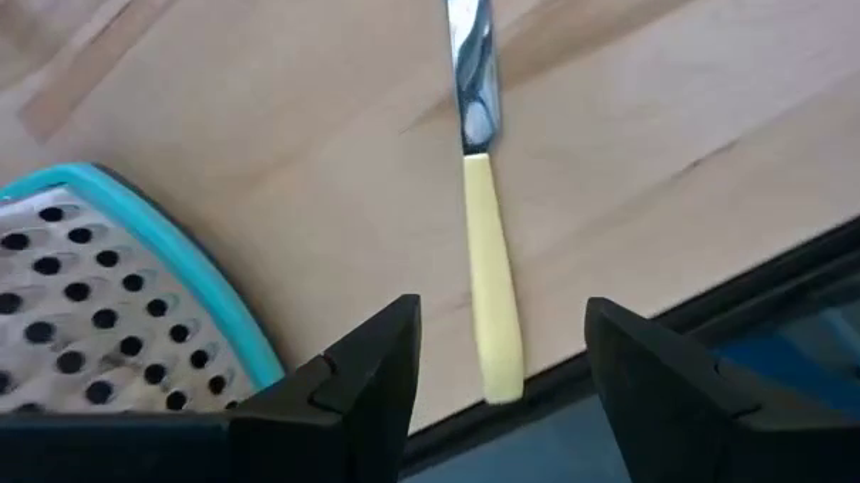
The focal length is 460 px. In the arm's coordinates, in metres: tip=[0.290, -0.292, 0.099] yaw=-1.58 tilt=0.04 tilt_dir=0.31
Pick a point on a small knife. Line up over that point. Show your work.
Small knife: pixel (489, 262)
Where the gripper would land: (486, 224)
Error right in the image ≈ 0.001 m
Error up in the image ≈ -0.015 m
Image right, in the arm's axes = (cos(yaw), sin(yaw)) = (cos(-1.58), sin(-1.58)) = (-0.009, -1.000)
Image up, in the arm's axes = (-sin(yaw), cos(yaw)) = (1.000, -0.009)
Move = error right · image right + error up · image up = 0.001 · (-0.009, -1.000) + (-0.015) · (1.000, -0.009) = (-0.015, -0.001) m
Goal = tip + move = (0.290, -0.292) + (-0.015, -0.001) = (0.275, -0.293) m
Length of the move = √((-0.015)² + (-0.001)²) = 0.015 m
Already lined up (within 0.02 m)? 0.015 < 0.02, so yes
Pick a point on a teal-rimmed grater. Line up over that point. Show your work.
Teal-rimmed grater: pixel (98, 284)
Where the gripper would land: (486, 224)
Error right in the image ≈ -0.139 m
Error up in the image ≈ -0.013 m
Image right, in the arm's axes = (cos(yaw), sin(yaw)) = (cos(-1.58), sin(-1.58)) = (-0.009, -1.000)
Image up, in the arm's axes = (-sin(yaw), cos(yaw)) = (1.000, -0.009)
Move = error right · image right + error up · image up = -0.139 · (-0.009, -1.000) + (-0.013) · (1.000, -0.009) = (-0.012, 0.139) m
Goal = tip + move = (0.290, -0.292) + (-0.012, 0.139) = (0.278, -0.153) m
Length of the move = √((-0.012)² + 0.139²) = 0.140 m
Already lined up (within 0.02 m)? 0.140 ≥ 0.02, so no
